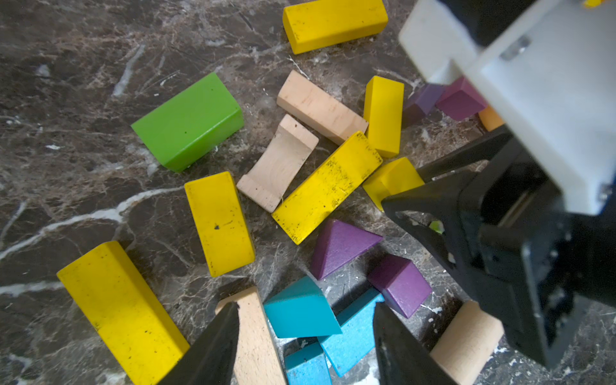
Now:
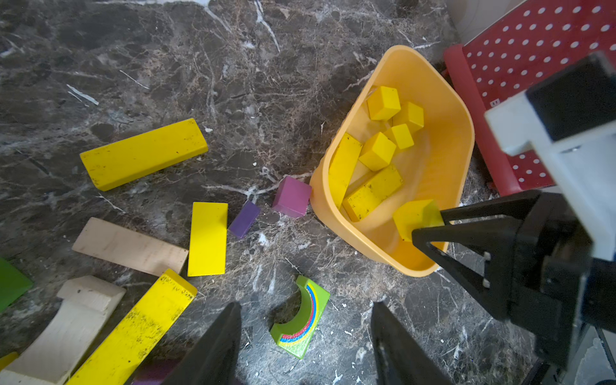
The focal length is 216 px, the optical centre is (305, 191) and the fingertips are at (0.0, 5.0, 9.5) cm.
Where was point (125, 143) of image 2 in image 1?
[320, 4]
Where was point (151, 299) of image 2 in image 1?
[347, 153]
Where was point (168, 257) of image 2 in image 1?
[353, 123]
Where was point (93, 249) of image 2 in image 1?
[294, 99]
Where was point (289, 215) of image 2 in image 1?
[451, 117]
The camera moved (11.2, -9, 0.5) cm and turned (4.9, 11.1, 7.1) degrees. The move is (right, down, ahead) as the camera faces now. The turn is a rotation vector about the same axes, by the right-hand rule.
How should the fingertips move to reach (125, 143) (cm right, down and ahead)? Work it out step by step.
In image 1: (320, 4)
Lens distortion: small
Corrected for the turn = (320, 4) rotated by (-4.9, -11.1, -7.1) degrees = (257, 34)
Shift in x = 257 − 125 = 132 px
Pixels from centre = 257 − 305 = -48 px
Depth = (focal length × move right − pixels from centre × move ahead) / shift = (216 × 11.2 − (-48) × 0.5) / 132 = (2419.2 − (-24)) / 132 = 2443.2 / 132 = 18.5 cm
Right of the camera ≈ -15.4 cm
Down from the camera ≈ -3.9 cm
Offset = (right, down, depth) − fingertips = (-15.4, -3.9, 18.5) − (0.0, 5.0, 9.5) = (-15.4, -8.9, 9.0) cm
If I closed now, would that point be between the fingertips? no
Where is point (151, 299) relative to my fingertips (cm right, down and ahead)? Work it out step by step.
In image 1: (347, 153)
Lens distortion: small
Corrected for the turn = (347, 153) rotated by (-4.9, -11.1, -7.1) degrees = (301, 170)
Shift in x = 301 − 151 = 150 px
Pixels from centre = 301 − 305 = -4 px
Depth = (focal length × move right − pixels from centre × move ahead) / shift = (216 × 11.2 − (-4) × 0.5) / 150 = (2419.2 − (-2)) / 150 = 2421.2 / 150 = 16.1 cm
Right of the camera ≈ -11.5 cm
Down from the camera ≈ 7.6 cm
Offset = (right, down, depth) − fingertips = (-11.5, 7.6, 16.1) − (0.0, 5.0, 9.5) = (-11.5, 2.6, 6.6) cm
If I closed now, would that point be between the fingertips? no
